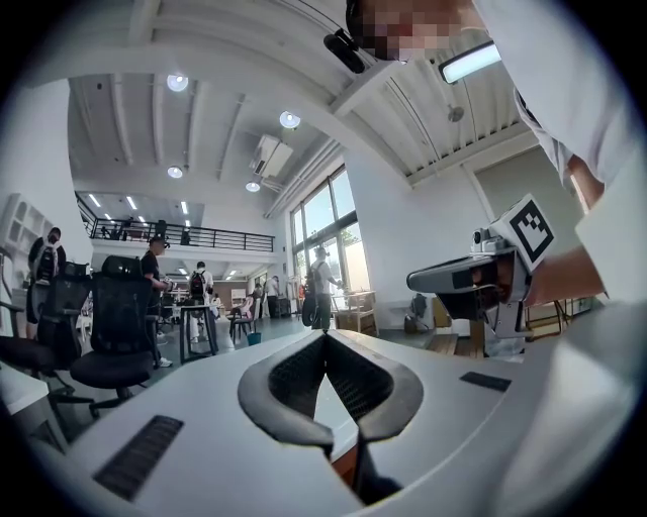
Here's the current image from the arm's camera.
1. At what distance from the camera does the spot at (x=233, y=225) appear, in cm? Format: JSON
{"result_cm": 624.9}
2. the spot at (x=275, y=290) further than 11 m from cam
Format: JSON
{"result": false}
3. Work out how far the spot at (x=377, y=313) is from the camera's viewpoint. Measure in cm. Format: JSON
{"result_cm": 299.8}
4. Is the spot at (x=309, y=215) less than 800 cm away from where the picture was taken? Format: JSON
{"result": true}
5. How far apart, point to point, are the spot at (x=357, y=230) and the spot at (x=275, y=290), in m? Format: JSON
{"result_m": 4.139}
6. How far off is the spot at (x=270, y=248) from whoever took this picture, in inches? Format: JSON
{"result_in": 284.7}
